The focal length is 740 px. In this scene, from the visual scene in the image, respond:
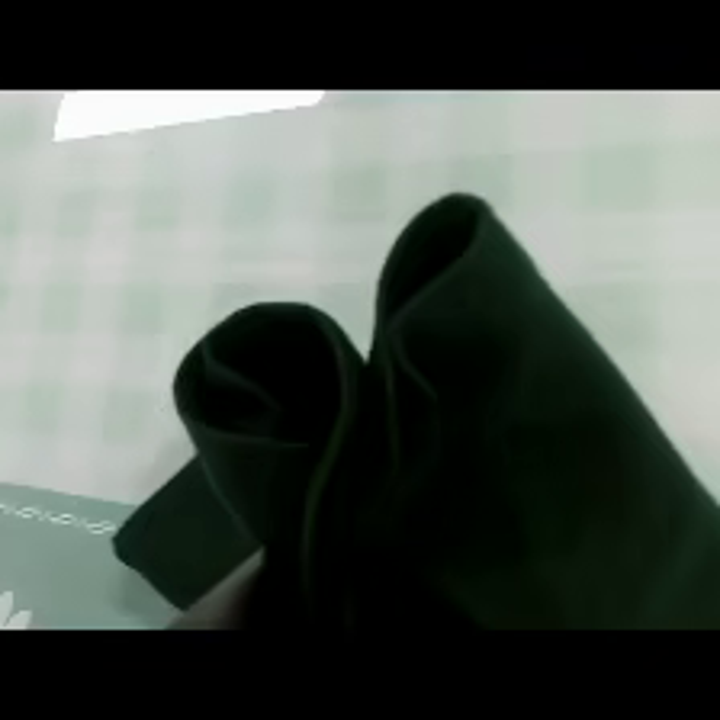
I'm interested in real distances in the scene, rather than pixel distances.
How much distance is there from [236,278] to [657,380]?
0.841 feet

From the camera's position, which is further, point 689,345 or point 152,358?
point 152,358

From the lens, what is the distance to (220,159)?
19.79 inches

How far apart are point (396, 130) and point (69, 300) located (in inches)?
10.17

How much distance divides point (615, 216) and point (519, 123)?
0.264ft

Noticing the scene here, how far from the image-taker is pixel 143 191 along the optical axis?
0.524m

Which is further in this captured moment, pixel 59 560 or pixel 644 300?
pixel 59 560

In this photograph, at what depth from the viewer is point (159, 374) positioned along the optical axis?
0.487 meters

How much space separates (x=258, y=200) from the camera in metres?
0.481

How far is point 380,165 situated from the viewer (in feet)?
1.466

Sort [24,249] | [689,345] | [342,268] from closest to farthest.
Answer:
[689,345] < [342,268] < [24,249]

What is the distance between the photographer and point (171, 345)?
0.487 metres

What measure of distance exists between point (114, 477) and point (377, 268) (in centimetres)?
22.0

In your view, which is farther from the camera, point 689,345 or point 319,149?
point 319,149

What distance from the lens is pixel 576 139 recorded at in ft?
1.305

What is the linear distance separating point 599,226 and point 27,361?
15.57 inches

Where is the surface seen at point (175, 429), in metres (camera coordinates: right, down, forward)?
(-0.088, 0.018, 0.472)

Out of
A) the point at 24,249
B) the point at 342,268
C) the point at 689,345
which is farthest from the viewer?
the point at 24,249

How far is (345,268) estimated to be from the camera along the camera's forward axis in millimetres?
442

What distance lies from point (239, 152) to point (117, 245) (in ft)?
0.355

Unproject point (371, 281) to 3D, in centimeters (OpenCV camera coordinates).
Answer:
(3.5, -7.1, 43.3)

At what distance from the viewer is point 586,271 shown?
38.0 cm

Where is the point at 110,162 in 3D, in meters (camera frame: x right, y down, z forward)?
(-0.148, -0.176, 0.543)
